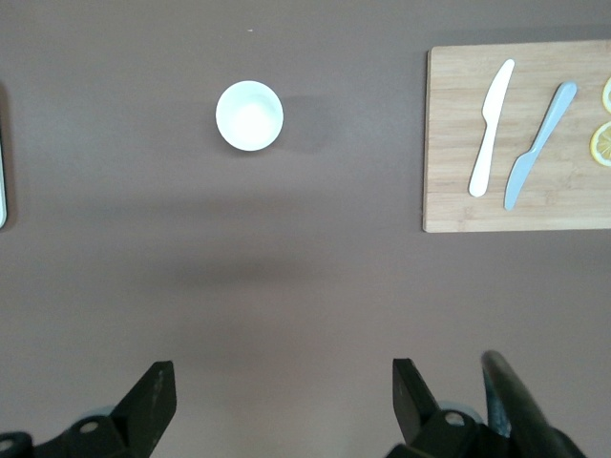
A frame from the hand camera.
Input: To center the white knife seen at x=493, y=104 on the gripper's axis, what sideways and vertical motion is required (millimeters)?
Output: right 249mm, then up 184mm
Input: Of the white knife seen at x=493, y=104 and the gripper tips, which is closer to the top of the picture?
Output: the white knife seen at x=493, y=104
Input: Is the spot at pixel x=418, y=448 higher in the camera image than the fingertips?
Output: no
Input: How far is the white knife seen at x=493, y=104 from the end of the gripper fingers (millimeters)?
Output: 447mm
